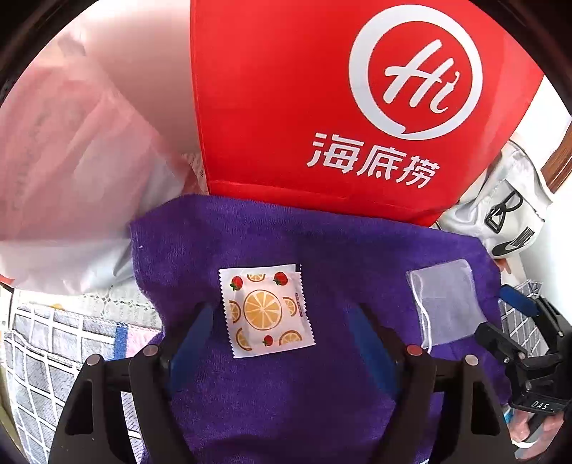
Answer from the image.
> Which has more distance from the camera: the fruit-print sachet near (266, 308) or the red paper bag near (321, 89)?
The fruit-print sachet
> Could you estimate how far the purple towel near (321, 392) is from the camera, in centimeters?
13.2 cm
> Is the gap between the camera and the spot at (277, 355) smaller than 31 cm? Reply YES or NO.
YES
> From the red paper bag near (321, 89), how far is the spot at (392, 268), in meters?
0.160 m
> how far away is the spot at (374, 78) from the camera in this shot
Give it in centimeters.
7.4 cm
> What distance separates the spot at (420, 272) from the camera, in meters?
0.183 m
